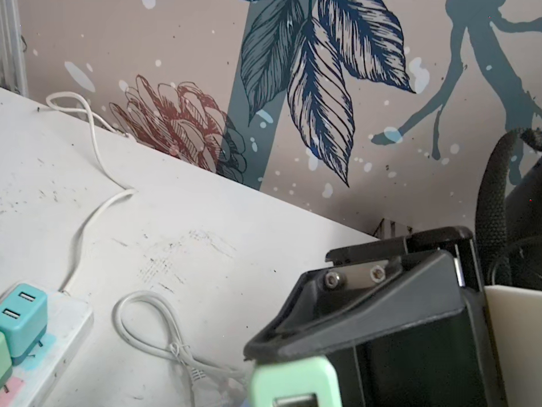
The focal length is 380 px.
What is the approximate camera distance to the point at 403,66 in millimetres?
558

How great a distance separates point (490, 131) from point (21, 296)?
0.60 m

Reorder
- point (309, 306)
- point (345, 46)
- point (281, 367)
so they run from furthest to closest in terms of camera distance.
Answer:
1. point (345, 46)
2. point (309, 306)
3. point (281, 367)

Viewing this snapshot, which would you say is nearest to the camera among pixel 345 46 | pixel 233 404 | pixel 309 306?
pixel 309 306

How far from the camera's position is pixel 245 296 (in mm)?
451

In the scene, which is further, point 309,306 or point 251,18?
point 251,18

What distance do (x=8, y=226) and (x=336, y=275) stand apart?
42.3 cm

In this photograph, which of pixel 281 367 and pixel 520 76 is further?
pixel 520 76

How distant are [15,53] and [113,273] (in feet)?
1.68

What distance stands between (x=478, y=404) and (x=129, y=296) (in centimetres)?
33.4

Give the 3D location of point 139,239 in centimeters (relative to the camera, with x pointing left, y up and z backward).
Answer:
(16.8, -4.3, -47.0)

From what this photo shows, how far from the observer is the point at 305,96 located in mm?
605

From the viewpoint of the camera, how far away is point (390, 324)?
0.12 metres

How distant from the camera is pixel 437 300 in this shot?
13.6 centimetres

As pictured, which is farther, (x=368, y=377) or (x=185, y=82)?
(x=185, y=82)

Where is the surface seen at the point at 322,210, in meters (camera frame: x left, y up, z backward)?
(-0.088, -0.015, -0.701)

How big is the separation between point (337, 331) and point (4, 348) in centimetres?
26.1

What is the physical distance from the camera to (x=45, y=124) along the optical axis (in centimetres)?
60.5

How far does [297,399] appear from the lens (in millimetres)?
105

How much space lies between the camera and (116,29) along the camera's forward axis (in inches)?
24.41

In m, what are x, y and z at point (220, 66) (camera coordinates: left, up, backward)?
(0.081, 0.194, -0.611)

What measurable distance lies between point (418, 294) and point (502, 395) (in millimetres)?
57

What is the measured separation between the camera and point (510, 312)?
5.93 inches
